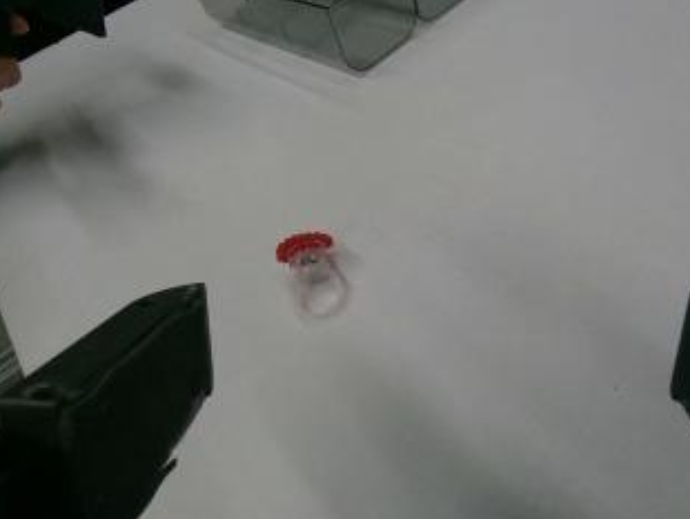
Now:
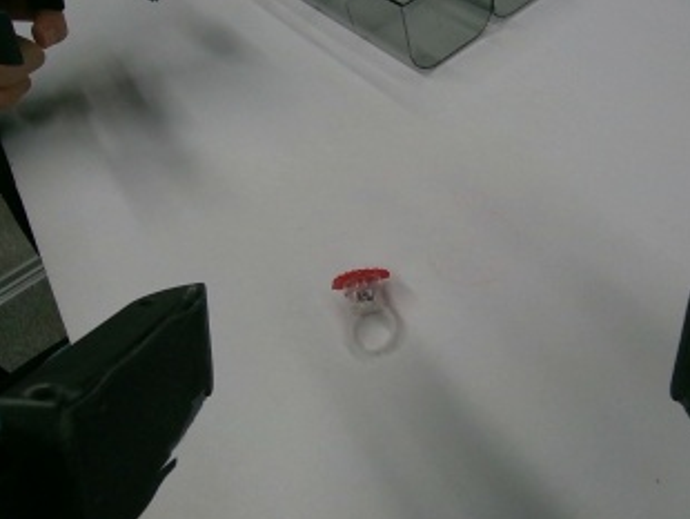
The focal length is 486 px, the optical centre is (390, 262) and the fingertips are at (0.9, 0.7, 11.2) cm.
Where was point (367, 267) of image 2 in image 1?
[308, 232]
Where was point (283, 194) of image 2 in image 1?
[232, 194]
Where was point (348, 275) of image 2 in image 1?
[289, 241]
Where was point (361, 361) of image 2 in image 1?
[311, 327]
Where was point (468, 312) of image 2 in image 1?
[414, 266]
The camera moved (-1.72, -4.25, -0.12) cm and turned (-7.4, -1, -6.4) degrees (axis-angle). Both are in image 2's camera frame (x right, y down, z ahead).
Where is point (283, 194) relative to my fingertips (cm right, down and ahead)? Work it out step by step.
In image 1: (232, 194)
Lens distortion: small
With the camera's turn undone = (232, 194) rotated by (7.4, 1, 6.4) degrees = (249, 112)
Shift in y = 112 - 194 = -82 px
Pixels from centre = 112 - 262 = -150 px
Depth = (focal length * move down - pixels from centre * move ahead) / shift = (486 * (-4.25) - (-150) * (-0.12)) / (-82) = (-2065.5 - 18) / (-82) = -2083.5 / (-82) = 25.4 cm
Right of the camera = (x - centre x) * depth / focal length = (283 - 390) * 25.4 / 486 = -5.6 cm
Down from the camera = (y - centre y) * depth / focal length = (194 - 262) * 25.4 / 486 = -3.6 cm
From the fingertips = (right, down, depth) - fingertips = (-5.6, -3.6, 25.4) - (0.9, 0.7, 11.2) = (-6.5, -4.3, 14.2) cm
Would closing now pinch that exact spot? no
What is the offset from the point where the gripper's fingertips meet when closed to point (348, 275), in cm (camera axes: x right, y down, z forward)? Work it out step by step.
In image 1: (289, 241)
Lens distortion: small
With the camera's turn undone = (289, 241) rotated by (7.4, 1, 6.4) degrees = (303, 167)
Shift in y = 167 - 275 = -108 px
Pixels from centre = 167 - 262 = -95 px
Depth = (focal length * move down - pixels from centre * move ahead) / shift = (486 * (-4.25) - (-95) * (-0.12)) / (-108) = (-2065.5 - 11.4) / (-108) = -2076.9 / (-108) = 19.2 cm
Right of the camera = (x - centre x) * depth / focal length = (348 - 390) * 19.2 / 486 = -1.7 cm
Down from the camera = (y - centre y) * depth / focal length = (275 - 262) * 19.2 / 486 = 0.5 cm
From the fingertips = (right, down, depth) - fingertips = (-1.7, 0.5, 19.2) - (0.9, 0.7, 11.2) = (-2.6, -0.2, 8.0) cm
Would closing now pinch that exact spot? no
